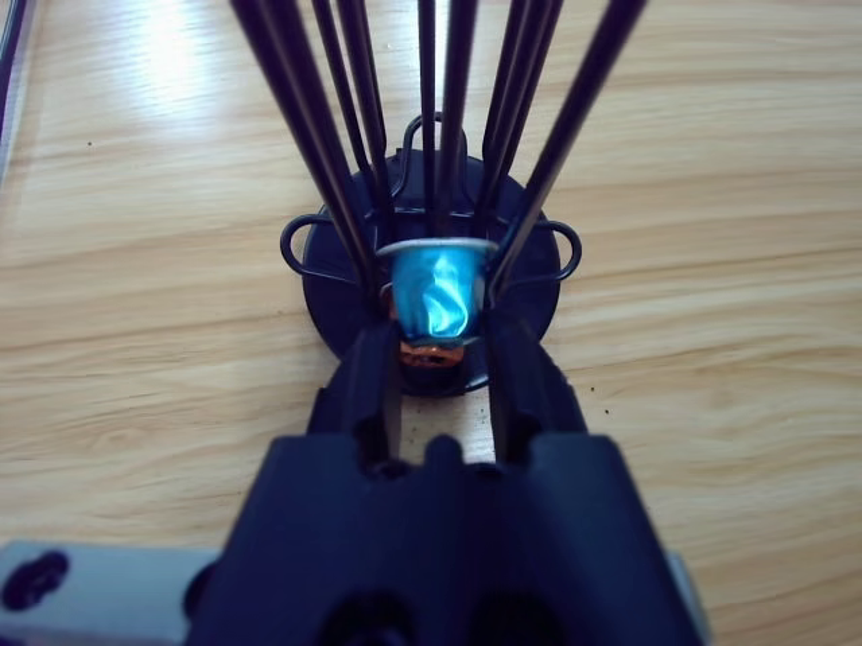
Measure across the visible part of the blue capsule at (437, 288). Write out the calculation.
Actual span ≈ 2.7 cm
Endpoints: (437, 238), (437, 343)
Span in the image = 343 − 238 = 105 px
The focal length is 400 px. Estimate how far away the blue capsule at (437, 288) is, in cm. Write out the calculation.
Distance = focal length × actual span / span in the image = 400 × 2.7 / 105 = 10.3 cm
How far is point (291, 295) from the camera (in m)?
0.175
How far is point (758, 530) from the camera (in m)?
0.163
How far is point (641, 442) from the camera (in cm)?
16.9
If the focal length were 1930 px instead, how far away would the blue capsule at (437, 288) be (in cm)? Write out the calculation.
Distance = focal length × actual span / span in the image = 1930 × 2.7 / 105 = 49.6 cm
